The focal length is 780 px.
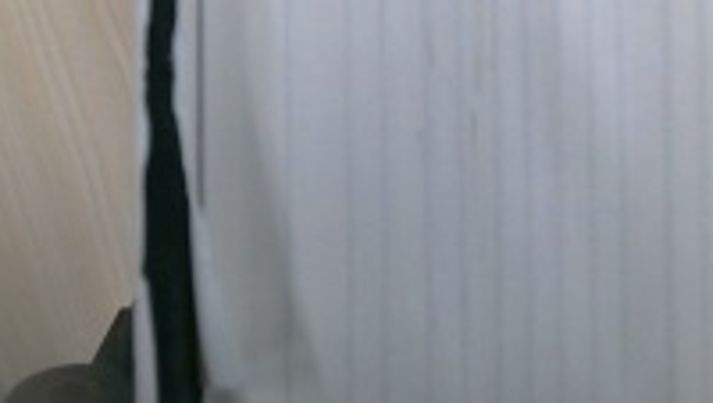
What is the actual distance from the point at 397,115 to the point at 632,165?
0.066 ft

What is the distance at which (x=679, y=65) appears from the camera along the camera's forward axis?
0.065 metres

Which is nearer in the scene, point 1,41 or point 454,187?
point 454,187

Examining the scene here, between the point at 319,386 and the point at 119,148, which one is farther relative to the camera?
the point at 119,148

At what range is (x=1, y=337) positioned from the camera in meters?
0.281

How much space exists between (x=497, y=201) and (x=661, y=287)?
15 millimetres

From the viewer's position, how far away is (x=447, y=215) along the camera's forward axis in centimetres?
6.6

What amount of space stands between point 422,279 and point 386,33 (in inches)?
0.82

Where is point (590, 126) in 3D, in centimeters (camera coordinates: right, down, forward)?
(1.9, -0.6, 6.5)

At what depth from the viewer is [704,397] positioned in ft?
0.216

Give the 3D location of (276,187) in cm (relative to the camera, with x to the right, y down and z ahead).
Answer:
(-0.7, -0.1, 6.5)

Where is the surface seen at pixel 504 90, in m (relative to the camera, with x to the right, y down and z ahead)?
(0.012, -0.009, 0.066)

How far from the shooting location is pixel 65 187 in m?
0.284

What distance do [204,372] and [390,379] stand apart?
16 mm

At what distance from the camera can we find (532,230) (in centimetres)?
6.6

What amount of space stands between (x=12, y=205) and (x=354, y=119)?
25.4 centimetres

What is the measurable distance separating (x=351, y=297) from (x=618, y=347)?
0.90 inches

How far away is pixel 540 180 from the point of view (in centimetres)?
6.6

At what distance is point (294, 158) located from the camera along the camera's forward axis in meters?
0.065

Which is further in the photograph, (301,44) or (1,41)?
(1,41)

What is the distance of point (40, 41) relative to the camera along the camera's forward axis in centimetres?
28.8
